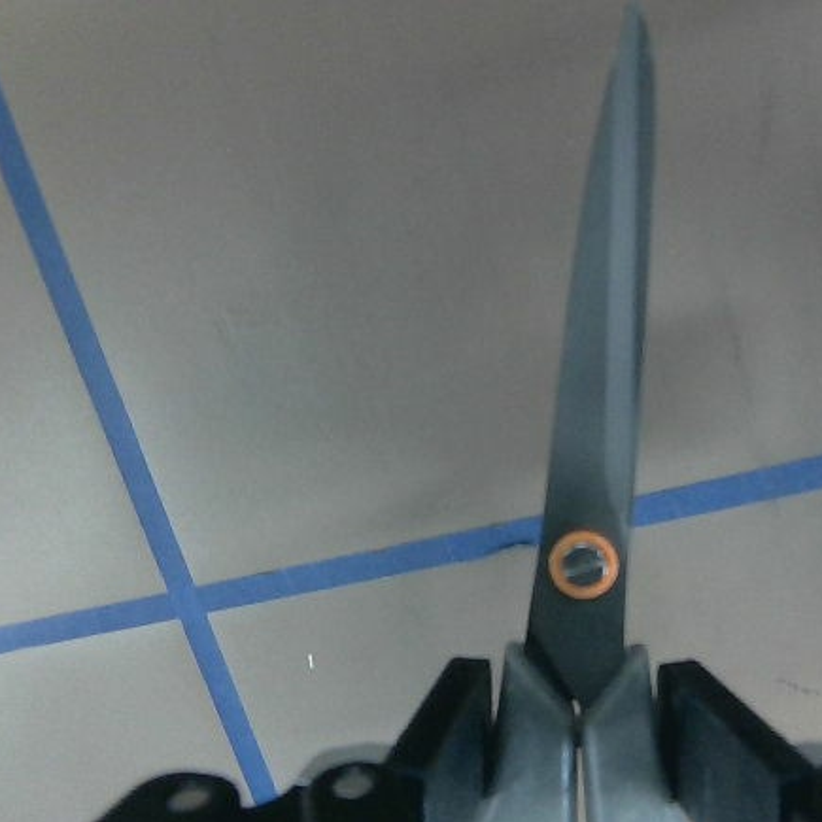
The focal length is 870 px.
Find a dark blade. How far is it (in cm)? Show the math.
Position in the image: (577, 633)
Opposite edges: (564, 353), (642, 358)
Apparent span = sqrt((642 - 564)^2 + (358 - 353)^2) = 78 px
Physical span ≈ 1.3 cm
Distance = focal length * physical span / apparent span = 870 * 1.3 / 78 = 14.5 cm
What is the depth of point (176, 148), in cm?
25.3
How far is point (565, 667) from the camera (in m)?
0.138
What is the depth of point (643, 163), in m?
0.146
